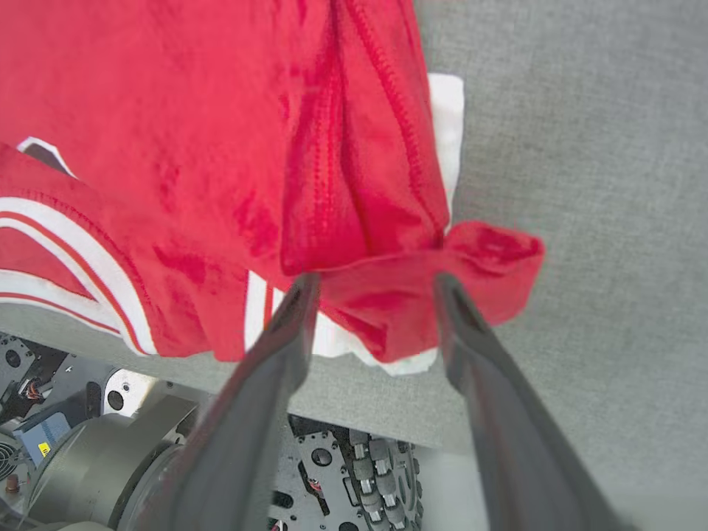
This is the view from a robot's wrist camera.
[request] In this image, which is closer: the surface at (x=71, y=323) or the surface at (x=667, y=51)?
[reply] surface at (x=667, y=51)
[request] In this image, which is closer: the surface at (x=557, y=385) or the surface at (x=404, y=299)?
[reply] surface at (x=404, y=299)
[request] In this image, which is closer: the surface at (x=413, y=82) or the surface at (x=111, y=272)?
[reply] surface at (x=413, y=82)
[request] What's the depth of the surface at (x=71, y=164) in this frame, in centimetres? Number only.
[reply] 15.5
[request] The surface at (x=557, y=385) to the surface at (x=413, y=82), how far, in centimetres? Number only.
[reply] 14.7
